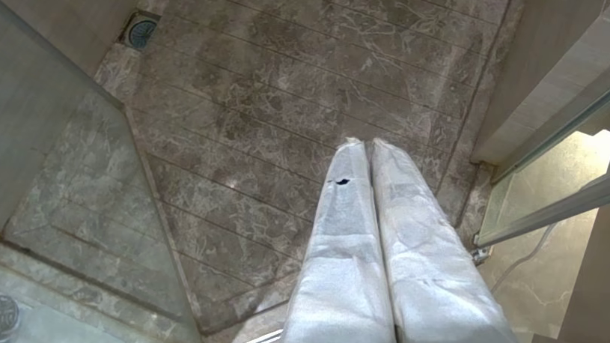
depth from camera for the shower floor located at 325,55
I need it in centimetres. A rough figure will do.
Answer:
108 centimetres
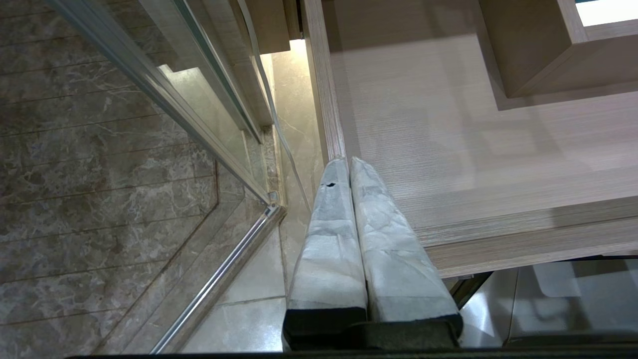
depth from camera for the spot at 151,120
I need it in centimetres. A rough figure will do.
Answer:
72 centimetres
